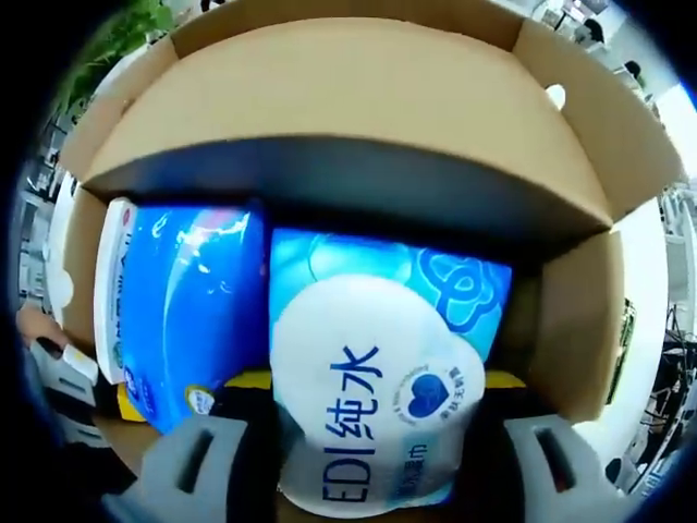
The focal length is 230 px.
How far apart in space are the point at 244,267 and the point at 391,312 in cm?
5.5

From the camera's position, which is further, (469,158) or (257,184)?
(257,184)

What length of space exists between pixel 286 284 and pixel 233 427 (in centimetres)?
5.6

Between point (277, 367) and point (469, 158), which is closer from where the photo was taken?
point (469, 158)

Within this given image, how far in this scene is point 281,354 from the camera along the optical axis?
68mm

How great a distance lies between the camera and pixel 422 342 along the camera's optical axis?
6.9 centimetres

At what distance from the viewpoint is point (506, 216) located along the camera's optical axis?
6.1 centimetres

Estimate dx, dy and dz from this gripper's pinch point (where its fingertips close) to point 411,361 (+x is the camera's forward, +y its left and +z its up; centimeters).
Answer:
(-5.9, -0.3, 2.5)

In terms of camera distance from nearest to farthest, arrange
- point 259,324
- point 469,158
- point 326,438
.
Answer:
point 469,158, point 326,438, point 259,324

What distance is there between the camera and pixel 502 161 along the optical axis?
43 mm

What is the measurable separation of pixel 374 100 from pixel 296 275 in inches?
2.46

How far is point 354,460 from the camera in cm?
6.2

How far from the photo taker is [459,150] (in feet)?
0.140

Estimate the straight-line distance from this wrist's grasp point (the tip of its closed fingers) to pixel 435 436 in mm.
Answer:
64

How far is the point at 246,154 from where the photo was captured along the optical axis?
0.051 meters

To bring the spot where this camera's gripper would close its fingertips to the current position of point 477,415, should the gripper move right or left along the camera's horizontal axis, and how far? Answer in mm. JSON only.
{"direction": "right", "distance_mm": 30}

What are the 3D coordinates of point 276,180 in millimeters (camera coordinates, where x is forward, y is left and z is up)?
(65, 28, 27)

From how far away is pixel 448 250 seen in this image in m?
0.082

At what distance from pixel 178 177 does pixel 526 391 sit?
164 mm

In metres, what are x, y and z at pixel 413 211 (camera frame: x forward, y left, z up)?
(0.073, -0.016, 0.018)

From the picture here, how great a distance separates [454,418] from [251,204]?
0.368ft

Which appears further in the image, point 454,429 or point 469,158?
point 454,429

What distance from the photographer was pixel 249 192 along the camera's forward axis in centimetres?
7.4

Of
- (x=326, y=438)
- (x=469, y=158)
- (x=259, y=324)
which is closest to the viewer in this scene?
(x=469, y=158)

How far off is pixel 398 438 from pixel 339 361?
3.8cm

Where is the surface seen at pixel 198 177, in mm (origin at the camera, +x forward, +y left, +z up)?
(63, 61, 33)
